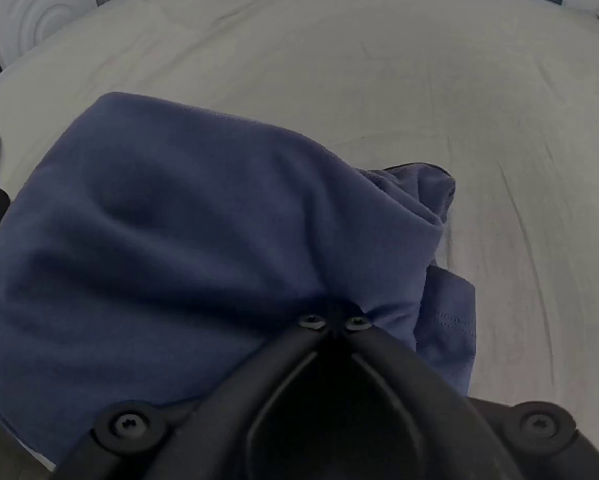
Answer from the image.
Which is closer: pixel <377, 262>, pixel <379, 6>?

Pixel <377, 262>.

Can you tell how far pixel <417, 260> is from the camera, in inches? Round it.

Approx. 4 inches.

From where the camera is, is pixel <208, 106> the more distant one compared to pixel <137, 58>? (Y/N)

N.

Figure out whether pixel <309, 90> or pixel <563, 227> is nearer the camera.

Pixel <563, 227>.

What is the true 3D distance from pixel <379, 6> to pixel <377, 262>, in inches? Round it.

Approx. 17 inches.

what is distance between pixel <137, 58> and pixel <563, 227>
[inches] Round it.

Approx. 18 inches.

